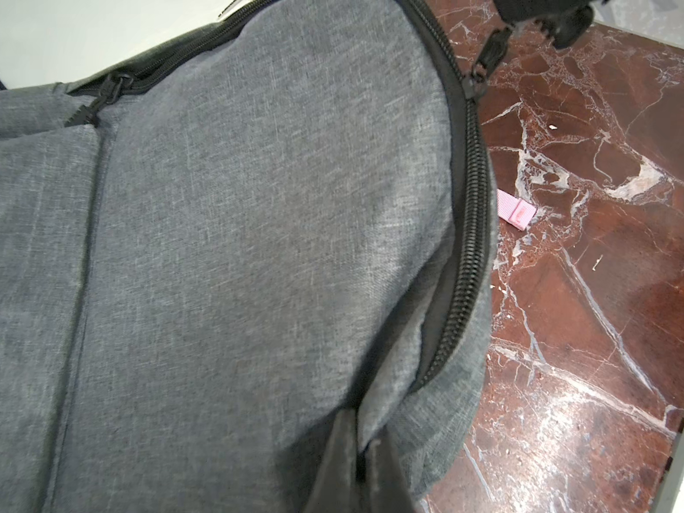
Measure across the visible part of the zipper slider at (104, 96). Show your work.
Real size ~ 4.4 cm
Opposite edges: (80, 124), (126, 73)
Size in the image = sqrt((126 - 80)**2 + (124 - 73)**2) = 69 px
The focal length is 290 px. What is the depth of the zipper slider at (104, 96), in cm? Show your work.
Distance from the camera = focal length * real size / size in the image = 290 * 4.4 / 69 = 18.5 cm
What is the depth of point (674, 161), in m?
0.285
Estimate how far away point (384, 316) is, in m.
0.099
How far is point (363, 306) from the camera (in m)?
0.100
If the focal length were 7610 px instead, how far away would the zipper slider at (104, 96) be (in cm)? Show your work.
Distance from the camera = focal length * real size / size in the image = 7610 * 4.4 / 69 = 485.3 cm
